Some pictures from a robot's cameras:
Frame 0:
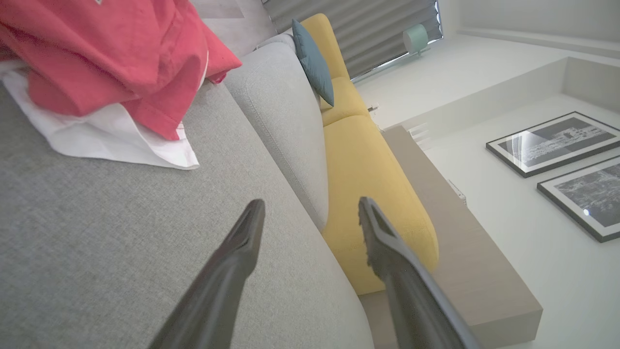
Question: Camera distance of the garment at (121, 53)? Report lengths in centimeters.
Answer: Approximately 13cm.

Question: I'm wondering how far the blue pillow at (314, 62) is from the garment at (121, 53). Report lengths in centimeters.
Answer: Approximately 165cm.

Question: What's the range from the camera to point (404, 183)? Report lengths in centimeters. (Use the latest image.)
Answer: Approximately 99cm.

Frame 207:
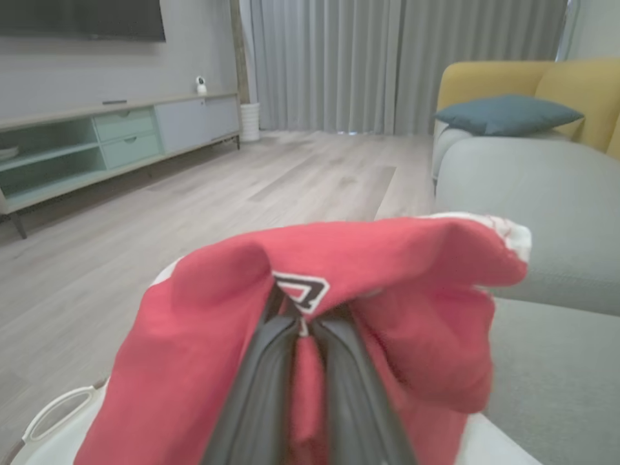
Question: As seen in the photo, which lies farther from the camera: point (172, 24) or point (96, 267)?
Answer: Point (172, 24).

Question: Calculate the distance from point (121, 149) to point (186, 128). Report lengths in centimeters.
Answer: Approximately 58cm.

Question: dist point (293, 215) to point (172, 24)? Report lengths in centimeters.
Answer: Approximately 207cm.

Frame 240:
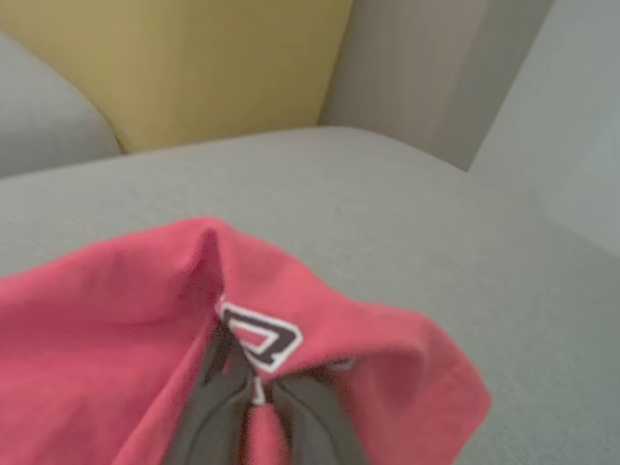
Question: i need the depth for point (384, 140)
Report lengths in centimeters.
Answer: Approximately 62cm.

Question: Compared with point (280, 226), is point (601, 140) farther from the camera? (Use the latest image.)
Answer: Yes.

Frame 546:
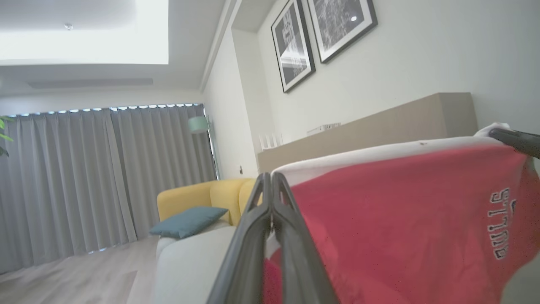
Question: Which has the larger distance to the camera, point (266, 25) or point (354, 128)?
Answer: Point (266, 25).

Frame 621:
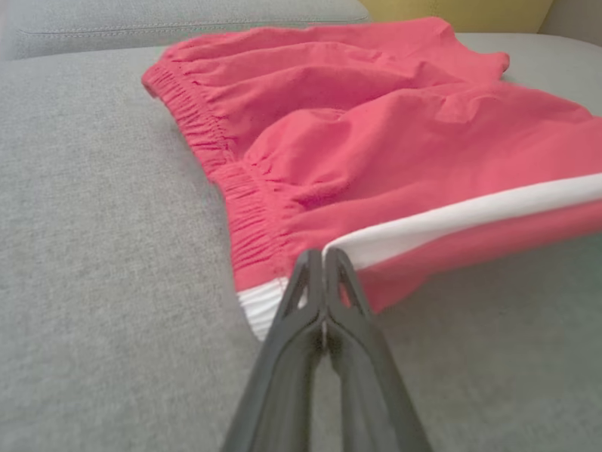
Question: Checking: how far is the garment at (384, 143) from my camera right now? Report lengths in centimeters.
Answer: Approximately 18cm.

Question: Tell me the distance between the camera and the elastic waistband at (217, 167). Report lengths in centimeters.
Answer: Approximately 17cm.

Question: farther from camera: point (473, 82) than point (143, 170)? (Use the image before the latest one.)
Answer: No.

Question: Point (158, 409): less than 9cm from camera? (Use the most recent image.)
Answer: No.

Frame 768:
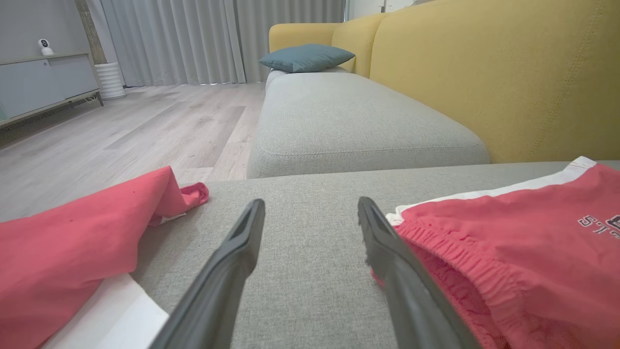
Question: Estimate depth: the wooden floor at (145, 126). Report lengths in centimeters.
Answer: Approximately 171cm.

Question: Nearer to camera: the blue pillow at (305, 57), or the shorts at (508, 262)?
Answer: The shorts.

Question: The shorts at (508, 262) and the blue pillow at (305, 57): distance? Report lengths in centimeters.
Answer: Approximately 157cm.

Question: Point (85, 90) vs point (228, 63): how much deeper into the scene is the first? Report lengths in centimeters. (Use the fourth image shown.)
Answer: Approximately 74cm.

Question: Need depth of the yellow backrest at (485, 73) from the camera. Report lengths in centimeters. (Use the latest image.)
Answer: Approximately 58cm.

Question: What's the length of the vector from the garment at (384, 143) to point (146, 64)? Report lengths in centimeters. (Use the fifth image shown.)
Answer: Approximately 23cm.

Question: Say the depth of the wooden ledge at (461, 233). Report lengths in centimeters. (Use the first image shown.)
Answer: Approximately 100cm.

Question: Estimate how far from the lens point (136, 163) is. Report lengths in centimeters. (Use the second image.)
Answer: Approximately 194cm.

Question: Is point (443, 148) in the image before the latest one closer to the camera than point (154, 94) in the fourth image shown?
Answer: Yes.

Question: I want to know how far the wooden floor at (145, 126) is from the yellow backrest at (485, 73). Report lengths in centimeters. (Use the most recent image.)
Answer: Approximately 200cm.

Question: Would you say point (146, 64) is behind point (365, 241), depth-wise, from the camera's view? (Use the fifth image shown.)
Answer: Yes.

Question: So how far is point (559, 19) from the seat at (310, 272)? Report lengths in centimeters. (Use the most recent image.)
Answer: Approximately 65cm.

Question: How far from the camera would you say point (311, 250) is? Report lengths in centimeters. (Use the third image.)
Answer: Approximately 32cm.

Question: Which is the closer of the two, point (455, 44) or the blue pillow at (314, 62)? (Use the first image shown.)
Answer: The blue pillow at (314, 62).

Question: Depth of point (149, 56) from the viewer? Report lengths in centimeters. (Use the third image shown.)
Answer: Approximately 54cm.

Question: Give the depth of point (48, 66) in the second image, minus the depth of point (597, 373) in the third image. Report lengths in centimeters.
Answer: 138cm.

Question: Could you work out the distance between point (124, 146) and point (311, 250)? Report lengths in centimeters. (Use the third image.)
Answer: Approximately 40cm.

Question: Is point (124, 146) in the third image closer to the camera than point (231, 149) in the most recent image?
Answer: Yes.

